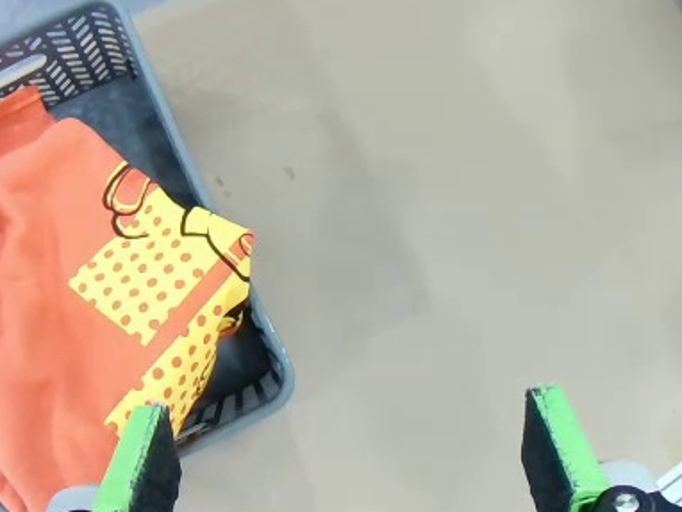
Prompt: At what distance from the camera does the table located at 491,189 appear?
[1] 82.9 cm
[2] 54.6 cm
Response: 2

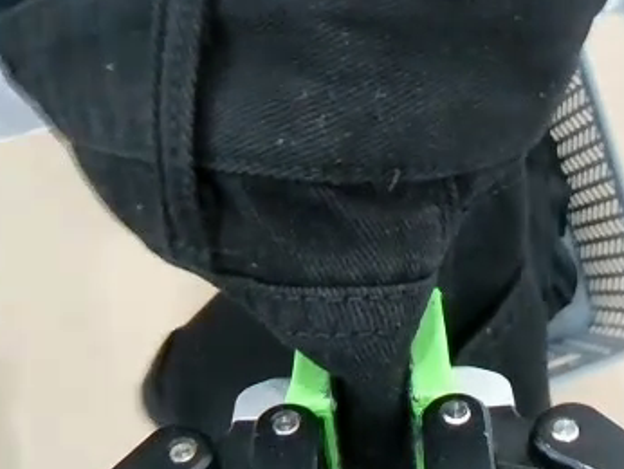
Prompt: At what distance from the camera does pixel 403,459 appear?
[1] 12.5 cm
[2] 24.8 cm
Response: 1

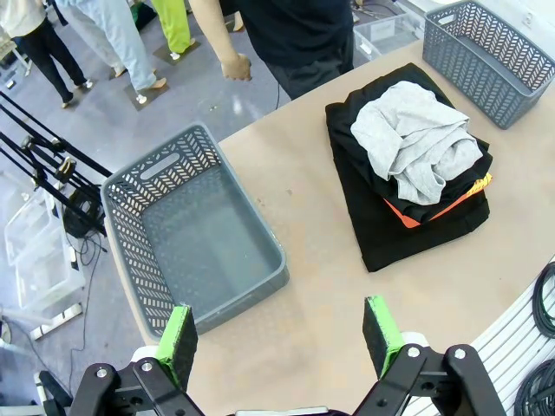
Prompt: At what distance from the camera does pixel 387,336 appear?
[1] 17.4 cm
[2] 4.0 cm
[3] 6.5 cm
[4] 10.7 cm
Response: 4

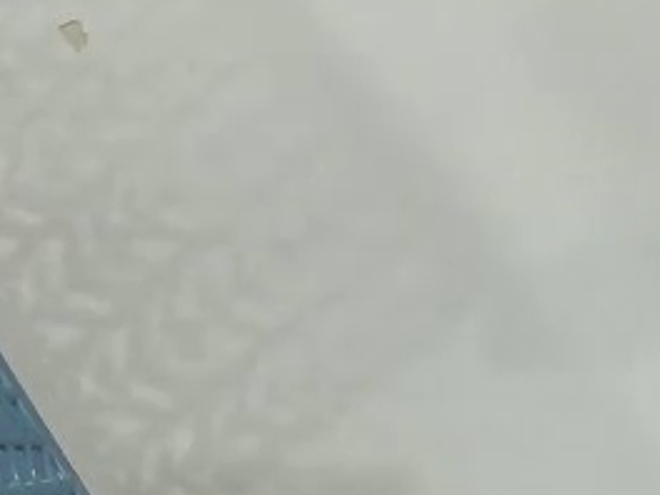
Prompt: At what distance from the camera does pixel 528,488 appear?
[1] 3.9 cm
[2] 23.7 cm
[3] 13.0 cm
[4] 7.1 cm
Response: 2

